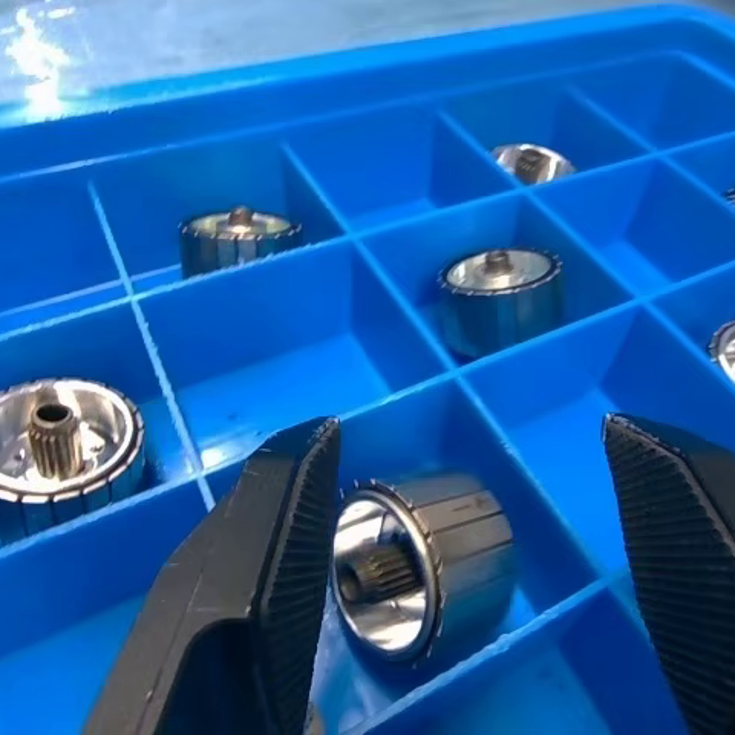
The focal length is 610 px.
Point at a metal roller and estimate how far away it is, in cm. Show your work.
Location: (423, 547)
Endpoints: (414, 480), (432, 658)
Size in pixels = sqrt((432 - 414)**2 + (658 - 480)**2) = 179 px
Physical size ~ 3.4 cm
Distance from the camera = focal length * physical size / size in pixels = 610 * 3.4 / 179 = 11.6 cm
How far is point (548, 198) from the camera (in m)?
0.19
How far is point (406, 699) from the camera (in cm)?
9.9
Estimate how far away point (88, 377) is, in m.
0.15
